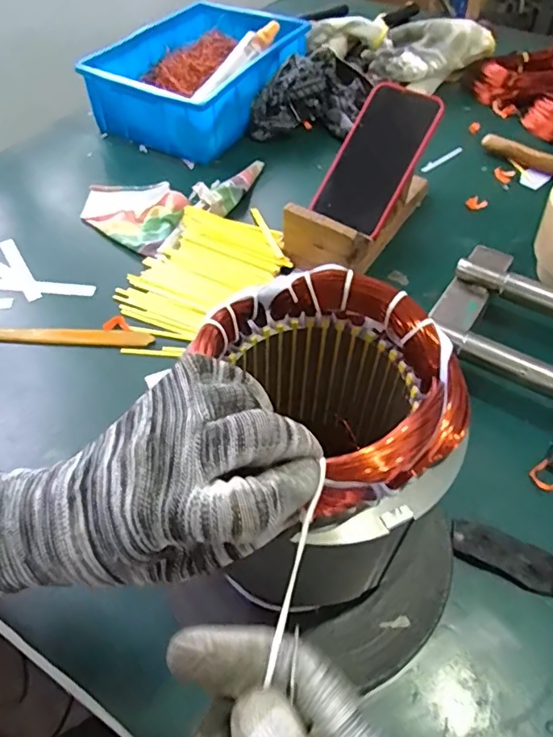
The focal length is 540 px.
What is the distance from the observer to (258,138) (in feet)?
2.401

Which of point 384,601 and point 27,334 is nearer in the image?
point 384,601

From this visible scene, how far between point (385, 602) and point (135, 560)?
0.650 ft

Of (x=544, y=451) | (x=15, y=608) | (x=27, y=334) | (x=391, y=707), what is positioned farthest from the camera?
(x=27, y=334)

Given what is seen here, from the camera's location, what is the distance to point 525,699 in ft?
1.073

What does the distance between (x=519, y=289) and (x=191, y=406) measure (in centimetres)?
37.8

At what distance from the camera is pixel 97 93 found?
0.697 m

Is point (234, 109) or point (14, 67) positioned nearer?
point (234, 109)

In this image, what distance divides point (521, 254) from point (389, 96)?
218mm

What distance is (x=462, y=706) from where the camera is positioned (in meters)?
0.325

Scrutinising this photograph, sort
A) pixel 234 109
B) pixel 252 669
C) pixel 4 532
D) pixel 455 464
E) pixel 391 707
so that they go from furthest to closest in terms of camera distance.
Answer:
pixel 234 109 → pixel 391 707 → pixel 455 464 → pixel 4 532 → pixel 252 669

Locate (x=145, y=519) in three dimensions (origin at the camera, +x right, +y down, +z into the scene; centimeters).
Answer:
(-4.9, 5.6, 20.3)

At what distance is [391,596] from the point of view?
13.90 inches

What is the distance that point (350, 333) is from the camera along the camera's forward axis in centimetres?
32.2

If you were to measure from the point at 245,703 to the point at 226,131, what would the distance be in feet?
2.211

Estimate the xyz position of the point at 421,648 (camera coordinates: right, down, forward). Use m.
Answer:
(0.091, 0.176, 0.342)

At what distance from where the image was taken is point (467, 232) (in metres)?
0.611

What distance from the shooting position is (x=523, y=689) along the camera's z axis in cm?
33.1

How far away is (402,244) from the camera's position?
1.973ft

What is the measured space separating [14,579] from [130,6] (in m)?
1.525

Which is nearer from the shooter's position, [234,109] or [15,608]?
[15,608]

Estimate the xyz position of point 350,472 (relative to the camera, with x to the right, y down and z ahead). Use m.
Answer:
(0.031, 0.044, 0.230)

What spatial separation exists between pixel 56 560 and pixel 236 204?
486 millimetres
